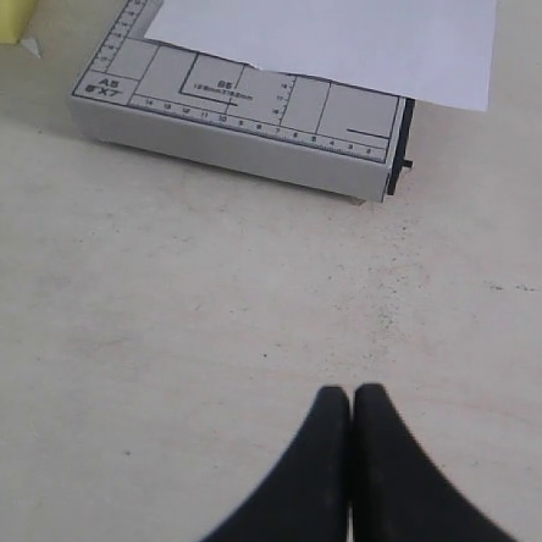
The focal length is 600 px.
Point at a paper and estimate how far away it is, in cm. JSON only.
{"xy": [422, 49], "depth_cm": 36.7}
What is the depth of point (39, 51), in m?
0.391
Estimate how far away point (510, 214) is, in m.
0.361
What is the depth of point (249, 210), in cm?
34.4
